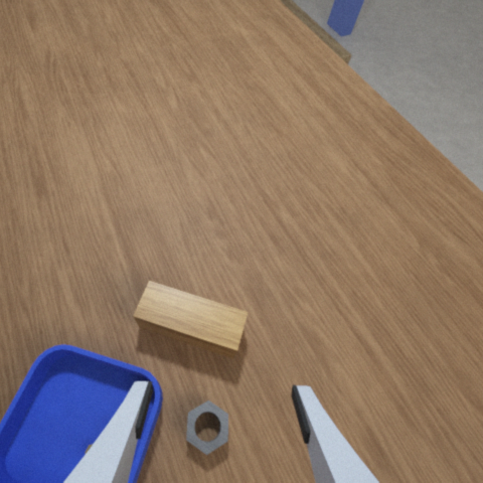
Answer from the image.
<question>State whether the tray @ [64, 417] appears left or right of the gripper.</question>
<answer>Left</answer>
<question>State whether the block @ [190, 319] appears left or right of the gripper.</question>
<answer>Left</answer>
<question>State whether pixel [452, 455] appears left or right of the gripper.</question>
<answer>Right</answer>
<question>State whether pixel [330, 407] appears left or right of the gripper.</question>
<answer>Right</answer>
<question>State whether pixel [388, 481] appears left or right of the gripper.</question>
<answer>Right</answer>
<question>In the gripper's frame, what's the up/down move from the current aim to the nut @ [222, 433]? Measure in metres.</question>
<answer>Down 0.109 m</answer>
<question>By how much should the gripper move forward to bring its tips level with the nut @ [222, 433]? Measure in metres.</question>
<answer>Approximately 0.073 m</answer>
